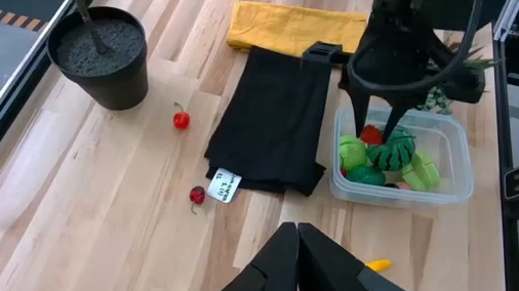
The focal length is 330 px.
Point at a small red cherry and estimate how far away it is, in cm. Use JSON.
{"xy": [182, 117], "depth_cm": 48.4}
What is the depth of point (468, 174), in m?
0.405
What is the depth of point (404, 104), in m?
0.351
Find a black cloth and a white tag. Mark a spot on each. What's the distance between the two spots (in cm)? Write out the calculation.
Black cloth: at (266, 136), depth ≈ 49.3 cm
White tag: at (223, 188), depth ≈ 46.1 cm
Gap across the image ≈ 9.6 cm
Depth gap = 49.3 - 46.1 = 3.2 cm
Total distance = √(gap across the image² + depth gap²) = √(9.6² + 3.2²) = 10.1 cm
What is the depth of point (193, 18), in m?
0.582
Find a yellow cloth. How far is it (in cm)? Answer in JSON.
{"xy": [282, 29], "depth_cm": 58.2}
